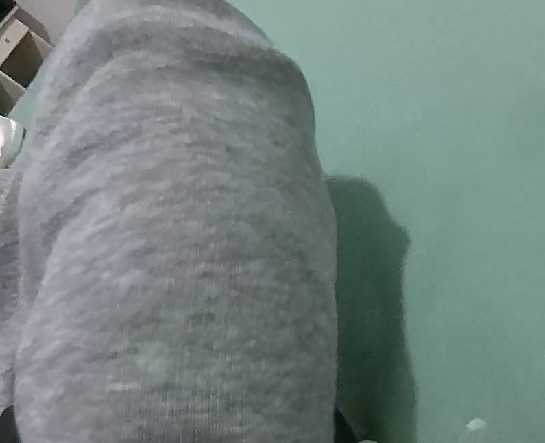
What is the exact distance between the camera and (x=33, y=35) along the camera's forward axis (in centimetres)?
164.5

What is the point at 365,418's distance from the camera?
0.397ft

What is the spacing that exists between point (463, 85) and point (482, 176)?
51mm

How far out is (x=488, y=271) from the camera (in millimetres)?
125

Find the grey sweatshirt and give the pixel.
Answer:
[163,244]

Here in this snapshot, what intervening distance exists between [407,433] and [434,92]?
13.9cm

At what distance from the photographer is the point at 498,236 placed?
12.9 cm

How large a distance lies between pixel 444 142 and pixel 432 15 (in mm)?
93

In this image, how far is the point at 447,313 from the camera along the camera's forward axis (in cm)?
12.6

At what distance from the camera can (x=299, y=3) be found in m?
0.29

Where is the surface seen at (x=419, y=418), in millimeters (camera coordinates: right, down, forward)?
(48, 57, 112)

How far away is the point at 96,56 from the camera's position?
0.09m

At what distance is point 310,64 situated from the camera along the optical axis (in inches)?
9.32

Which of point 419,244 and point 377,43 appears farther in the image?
point 377,43

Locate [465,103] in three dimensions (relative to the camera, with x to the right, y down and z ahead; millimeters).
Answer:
(86, -51, 163)

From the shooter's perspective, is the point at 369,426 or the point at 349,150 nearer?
the point at 369,426

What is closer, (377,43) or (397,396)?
(397,396)
